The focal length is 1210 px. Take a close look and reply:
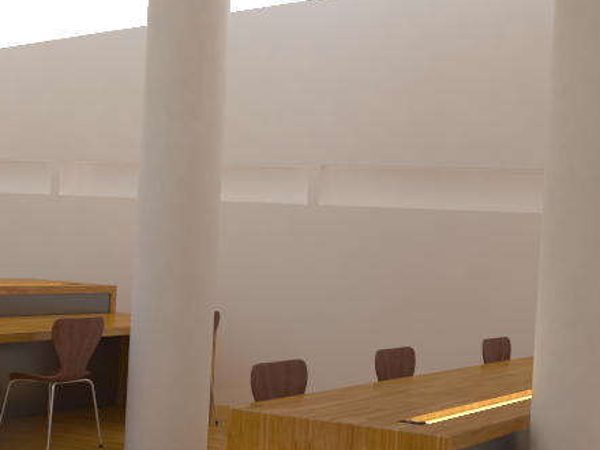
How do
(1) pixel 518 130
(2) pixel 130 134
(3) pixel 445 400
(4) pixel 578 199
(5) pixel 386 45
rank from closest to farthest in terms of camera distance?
1. (4) pixel 578 199
2. (3) pixel 445 400
3. (1) pixel 518 130
4. (5) pixel 386 45
5. (2) pixel 130 134

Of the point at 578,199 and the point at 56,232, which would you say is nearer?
the point at 578,199

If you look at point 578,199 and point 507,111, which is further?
point 507,111

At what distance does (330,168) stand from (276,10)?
1.12 meters

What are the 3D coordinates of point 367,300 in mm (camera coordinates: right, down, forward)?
(430, 481, 7661)

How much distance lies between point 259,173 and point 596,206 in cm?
488

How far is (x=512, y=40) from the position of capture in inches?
285

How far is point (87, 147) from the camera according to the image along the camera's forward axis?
887cm

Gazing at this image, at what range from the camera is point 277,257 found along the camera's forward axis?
8012 mm

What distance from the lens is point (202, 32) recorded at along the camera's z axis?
6.17 m

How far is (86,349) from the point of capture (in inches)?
247

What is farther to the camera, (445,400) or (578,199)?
(445,400)

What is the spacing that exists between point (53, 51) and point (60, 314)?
7.84ft

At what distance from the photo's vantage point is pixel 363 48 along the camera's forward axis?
7.75 meters

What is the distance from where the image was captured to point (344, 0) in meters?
7.83

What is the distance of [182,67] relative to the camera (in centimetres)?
615

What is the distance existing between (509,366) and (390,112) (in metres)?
2.48

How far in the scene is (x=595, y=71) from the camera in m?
3.67

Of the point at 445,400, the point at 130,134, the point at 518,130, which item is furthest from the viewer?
the point at 130,134

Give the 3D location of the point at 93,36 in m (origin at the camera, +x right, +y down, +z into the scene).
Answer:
(-1.49, -1.37, 8.88)

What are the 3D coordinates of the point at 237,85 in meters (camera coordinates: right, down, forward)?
(-0.42, -0.94, 8.22)

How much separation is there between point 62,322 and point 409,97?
8.91ft

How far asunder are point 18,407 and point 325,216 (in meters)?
2.24
